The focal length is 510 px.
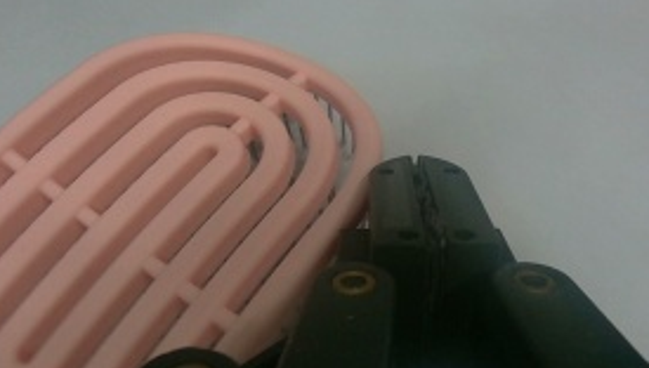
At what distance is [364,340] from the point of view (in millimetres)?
61

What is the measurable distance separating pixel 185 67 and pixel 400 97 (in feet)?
0.20

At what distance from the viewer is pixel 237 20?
167mm

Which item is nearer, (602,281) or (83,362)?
(83,362)

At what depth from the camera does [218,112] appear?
0.380 feet

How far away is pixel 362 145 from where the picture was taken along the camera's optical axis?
0.11 meters

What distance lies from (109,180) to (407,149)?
75mm

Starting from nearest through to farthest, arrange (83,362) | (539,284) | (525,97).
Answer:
(539,284)
(83,362)
(525,97)

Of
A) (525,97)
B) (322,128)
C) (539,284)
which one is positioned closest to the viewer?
(539,284)

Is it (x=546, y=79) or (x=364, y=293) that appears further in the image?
(x=546, y=79)

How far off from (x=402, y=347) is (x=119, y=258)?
5.5 cm

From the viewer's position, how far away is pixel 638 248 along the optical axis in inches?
4.87

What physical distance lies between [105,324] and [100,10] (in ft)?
0.39

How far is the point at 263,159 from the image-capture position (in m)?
0.11

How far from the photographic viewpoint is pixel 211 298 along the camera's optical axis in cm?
9.5

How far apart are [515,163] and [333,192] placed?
0.06m

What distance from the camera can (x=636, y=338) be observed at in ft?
0.38

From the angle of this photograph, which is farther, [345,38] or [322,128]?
[345,38]

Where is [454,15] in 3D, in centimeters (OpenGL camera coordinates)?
(4.2, 5.4, -16.1)

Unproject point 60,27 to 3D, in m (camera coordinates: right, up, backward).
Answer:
(-0.084, 0.050, -0.171)

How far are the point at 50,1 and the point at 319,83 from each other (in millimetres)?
111

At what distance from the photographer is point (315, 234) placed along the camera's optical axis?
101 mm

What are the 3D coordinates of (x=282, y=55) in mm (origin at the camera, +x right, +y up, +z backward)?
(-10, 31, -123)
